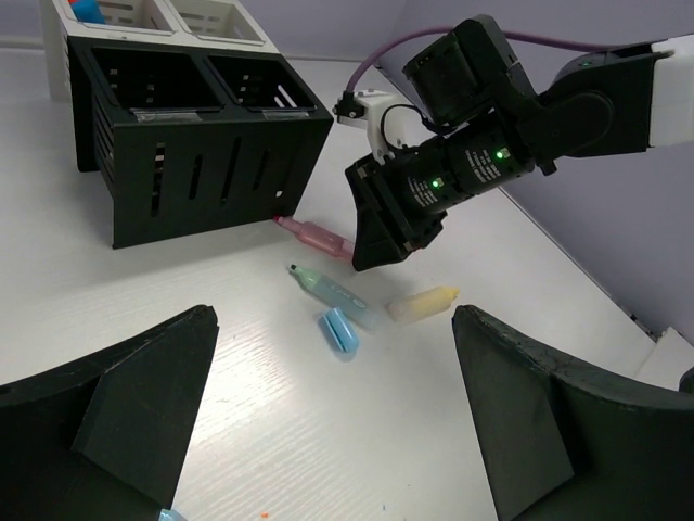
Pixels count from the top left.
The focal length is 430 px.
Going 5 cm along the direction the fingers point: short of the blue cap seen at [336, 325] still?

yep

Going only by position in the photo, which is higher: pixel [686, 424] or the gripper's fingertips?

In the photo, the gripper's fingertips appear higher than pixel [686, 424].

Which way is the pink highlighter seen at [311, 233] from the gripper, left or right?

Confirmed: left.

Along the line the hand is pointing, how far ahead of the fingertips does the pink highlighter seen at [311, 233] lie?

The pink highlighter seen at [311, 233]: 233 mm.

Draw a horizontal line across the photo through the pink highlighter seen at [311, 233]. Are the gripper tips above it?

Nope.

